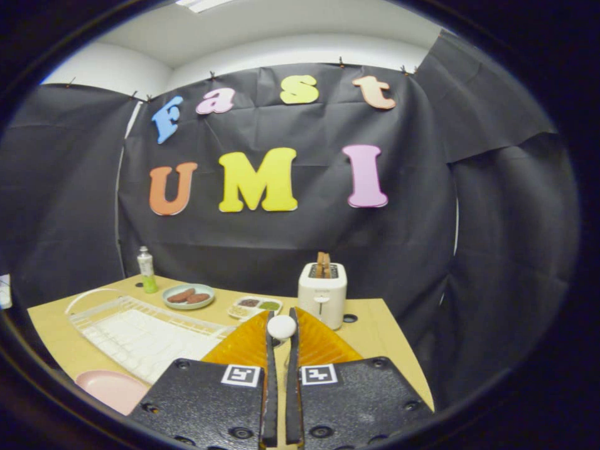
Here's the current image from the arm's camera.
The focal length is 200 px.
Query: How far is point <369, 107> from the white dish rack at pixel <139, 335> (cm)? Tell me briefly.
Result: About 130.0 cm.
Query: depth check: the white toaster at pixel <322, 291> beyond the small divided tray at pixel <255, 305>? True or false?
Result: False.
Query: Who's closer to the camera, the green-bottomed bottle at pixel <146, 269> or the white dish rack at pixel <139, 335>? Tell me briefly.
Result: The white dish rack, by the look of it.
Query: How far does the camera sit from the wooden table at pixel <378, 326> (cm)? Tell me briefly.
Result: Its depth is about 49.0 cm.
